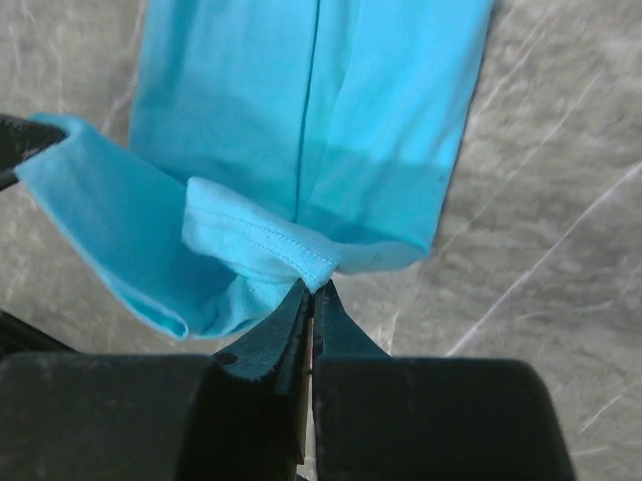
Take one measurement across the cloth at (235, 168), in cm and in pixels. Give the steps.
True size ≈ 19.7 cm
Edge pixels: (17, 168), (451, 168)
Size in pixels = 451 - 17 = 434 px
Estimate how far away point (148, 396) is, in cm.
3.2
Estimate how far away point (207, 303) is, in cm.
18.3
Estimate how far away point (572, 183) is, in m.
0.195
